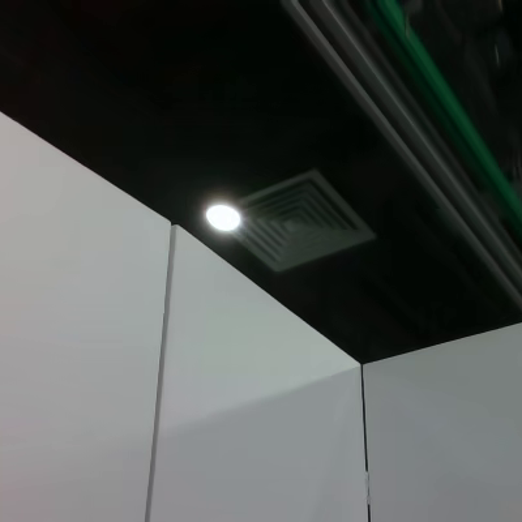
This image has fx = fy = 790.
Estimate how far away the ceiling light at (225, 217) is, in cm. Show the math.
Actual size ≈ 15.0 cm
Endpoints: (206, 217), (240, 217)
Size in the image = 240 − 206 = 34 px
Depth = focal length × actual size / size in the image = 790 × 15.0 / 34 = 348.5 cm
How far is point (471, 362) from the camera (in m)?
1.088
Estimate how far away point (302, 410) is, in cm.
97.7
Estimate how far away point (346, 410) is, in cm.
108.3
